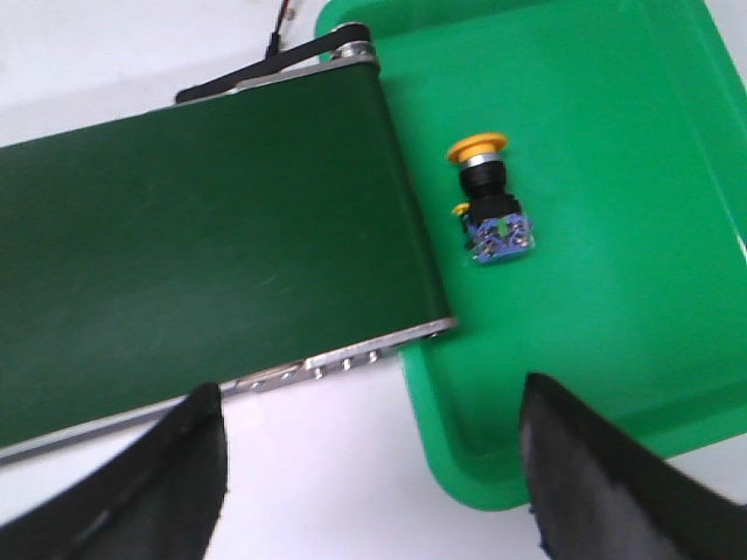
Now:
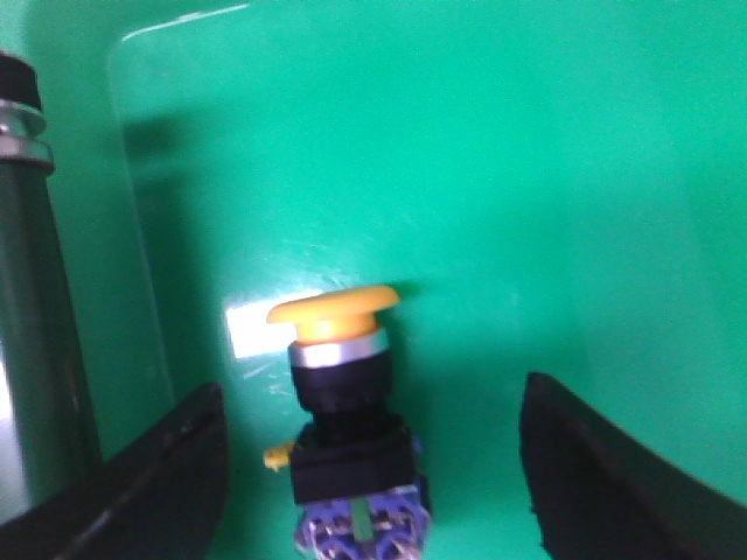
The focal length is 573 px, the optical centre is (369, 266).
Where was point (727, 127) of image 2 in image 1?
[629, 79]
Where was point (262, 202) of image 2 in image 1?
[420, 120]
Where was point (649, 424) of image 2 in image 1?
[618, 205]
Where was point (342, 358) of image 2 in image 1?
[483, 161]
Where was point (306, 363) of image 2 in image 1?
[468, 166]
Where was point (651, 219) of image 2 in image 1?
[603, 118]
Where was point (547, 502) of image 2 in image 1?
on the gripper
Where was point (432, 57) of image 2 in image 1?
[492, 55]
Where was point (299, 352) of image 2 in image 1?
[463, 161]
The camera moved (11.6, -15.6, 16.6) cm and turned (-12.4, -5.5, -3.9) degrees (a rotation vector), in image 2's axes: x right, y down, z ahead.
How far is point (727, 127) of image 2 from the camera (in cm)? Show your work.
Same point in image 1: (629, 79)
Lens distortion: small
Without the rotation = (629, 79) rotated by (12.4, 5.5, 3.9) degrees = (749, -62)
Shift in y = -62 - 127 = -189 px
Pixels from centre = -62 - 266 = -328 px
Depth = (focal length * move down - pixels from centre * move ahead) / shift = (573 * (-15.6) - (-328) * 16.6) / (-189) = (-8938.8 - (-5444.8)) / (-189) = -3494 / (-189) = 18.5 cm
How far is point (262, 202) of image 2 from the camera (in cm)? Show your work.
Same point in image 1: (420, 120)
Lens distortion: small
Without the rotation = (420, 120) rotated by (12.4, 5.5, 3.9) degrees = (498, -19)
Shift in x = 498 - 262 = 236 px
Pixels from centre = 498 - 369 = 129 px
Depth = (focal length * move right - pixels from centre * move ahead) / shift = (573 * 11.6 - 129 * 16.6) / 236 = (6646.8 - 2141.4) / 236 = 4505.4 / 236 = 19.1 cm
